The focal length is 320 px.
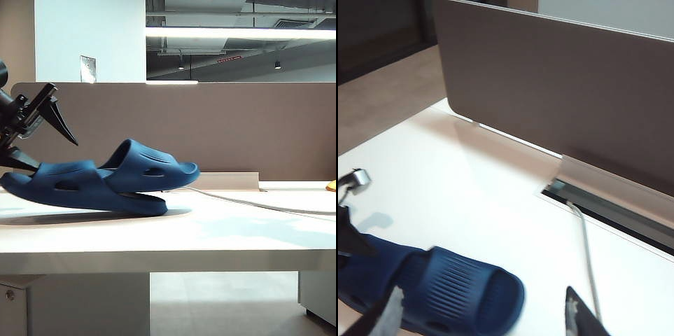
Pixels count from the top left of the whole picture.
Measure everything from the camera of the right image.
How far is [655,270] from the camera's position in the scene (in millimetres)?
589

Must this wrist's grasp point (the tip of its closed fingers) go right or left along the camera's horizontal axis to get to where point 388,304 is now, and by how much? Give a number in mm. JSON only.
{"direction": "left", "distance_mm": 24}

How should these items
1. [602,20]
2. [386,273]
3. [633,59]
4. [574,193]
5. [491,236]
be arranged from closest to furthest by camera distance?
[386,273]
[633,59]
[491,236]
[574,193]
[602,20]

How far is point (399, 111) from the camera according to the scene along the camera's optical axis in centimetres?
251.9

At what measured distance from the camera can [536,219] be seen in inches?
27.17

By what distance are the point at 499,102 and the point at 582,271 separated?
48.0 centimetres

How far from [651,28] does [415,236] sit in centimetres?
214.4

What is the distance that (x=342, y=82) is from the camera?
289.2 cm

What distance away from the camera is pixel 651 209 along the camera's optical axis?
2.275 ft

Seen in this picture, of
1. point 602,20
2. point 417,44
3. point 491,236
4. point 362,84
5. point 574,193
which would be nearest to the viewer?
point 491,236

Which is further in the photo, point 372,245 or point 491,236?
point 491,236

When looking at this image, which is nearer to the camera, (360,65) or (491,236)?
(491,236)

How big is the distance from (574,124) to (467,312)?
0.475 meters

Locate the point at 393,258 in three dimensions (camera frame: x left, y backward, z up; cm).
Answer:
(18.0, -51.9, -14.5)

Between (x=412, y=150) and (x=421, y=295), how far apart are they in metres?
0.512

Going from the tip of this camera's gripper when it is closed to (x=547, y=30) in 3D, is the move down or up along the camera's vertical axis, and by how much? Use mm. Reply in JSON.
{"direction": "up", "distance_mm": 317}

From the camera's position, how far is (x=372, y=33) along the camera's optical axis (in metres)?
3.002

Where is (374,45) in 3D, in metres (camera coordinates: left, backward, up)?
(1.244, -3.064, 1.160)

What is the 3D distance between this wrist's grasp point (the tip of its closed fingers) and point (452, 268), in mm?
396

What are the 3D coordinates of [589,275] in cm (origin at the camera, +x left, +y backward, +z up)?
(-15.4, -58.3, -19.7)

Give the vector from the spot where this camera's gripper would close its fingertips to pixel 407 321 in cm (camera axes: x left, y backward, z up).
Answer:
(13.8, -38.0, -18.9)

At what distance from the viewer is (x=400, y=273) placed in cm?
50.8

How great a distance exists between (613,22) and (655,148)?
1751mm

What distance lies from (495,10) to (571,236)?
1.679 feet

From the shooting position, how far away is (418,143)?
91.5 centimetres

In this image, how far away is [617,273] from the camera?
58.6cm
